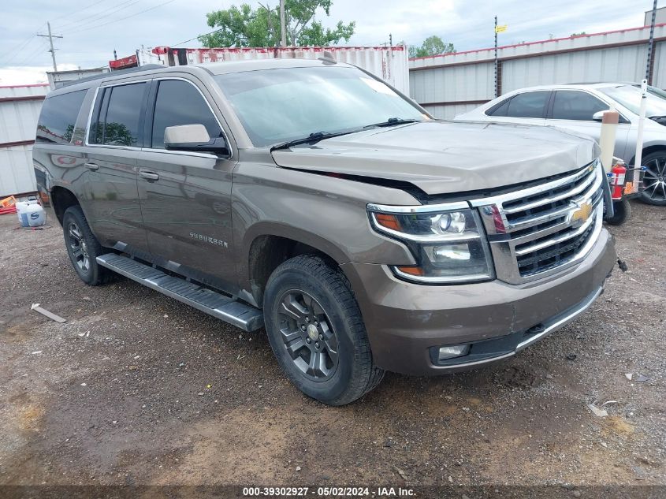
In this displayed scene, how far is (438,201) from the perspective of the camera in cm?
254

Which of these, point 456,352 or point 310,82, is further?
point 310,82

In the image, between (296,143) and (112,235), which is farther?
(112,235)

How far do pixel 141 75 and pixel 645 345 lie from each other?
14.2ft

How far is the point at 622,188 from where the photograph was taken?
20.1ft

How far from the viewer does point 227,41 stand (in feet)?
136

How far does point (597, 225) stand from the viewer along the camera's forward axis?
10.6ft

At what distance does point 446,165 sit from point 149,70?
297 cm

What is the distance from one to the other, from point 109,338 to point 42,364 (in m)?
0.54

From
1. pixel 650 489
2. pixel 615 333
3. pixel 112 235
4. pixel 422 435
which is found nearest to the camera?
pixel 650 489

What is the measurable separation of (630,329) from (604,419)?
4.07 ft

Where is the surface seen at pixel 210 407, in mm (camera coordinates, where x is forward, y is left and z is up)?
(3385, 771, -993)

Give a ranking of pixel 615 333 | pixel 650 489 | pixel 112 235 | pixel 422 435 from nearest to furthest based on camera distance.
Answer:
pixel 650 489 < pixel 422 435 < pixel 615 333 < pixel 112 235

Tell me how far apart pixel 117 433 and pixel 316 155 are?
2.01 m

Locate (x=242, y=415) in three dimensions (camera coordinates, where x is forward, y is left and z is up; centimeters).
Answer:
(328, 55, -100)

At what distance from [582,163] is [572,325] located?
148 centimetres

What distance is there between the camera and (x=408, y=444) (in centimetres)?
287

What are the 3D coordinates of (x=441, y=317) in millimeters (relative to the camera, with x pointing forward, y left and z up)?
(2523, -508, -317)

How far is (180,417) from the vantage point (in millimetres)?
3311

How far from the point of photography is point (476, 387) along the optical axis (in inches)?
132

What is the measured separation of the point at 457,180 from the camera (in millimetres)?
2516

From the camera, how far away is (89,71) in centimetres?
1306

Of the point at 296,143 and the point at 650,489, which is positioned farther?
the point at 296,143
